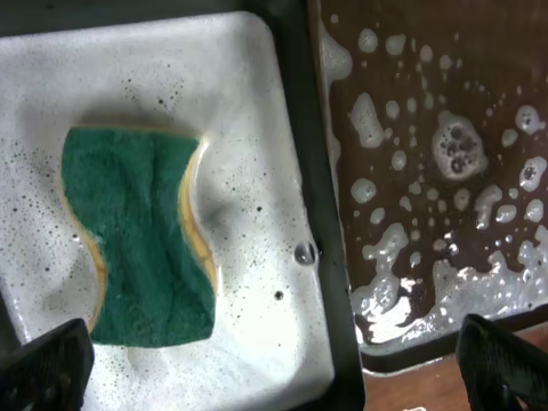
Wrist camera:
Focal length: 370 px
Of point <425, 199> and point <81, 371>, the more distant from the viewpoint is point <425, 199>.
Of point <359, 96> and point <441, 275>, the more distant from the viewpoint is point <441, 275>.
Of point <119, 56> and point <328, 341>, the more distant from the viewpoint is point <328, 341>.
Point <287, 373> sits 25.8 cm from the camera.
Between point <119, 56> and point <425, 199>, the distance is 22.2 cm.
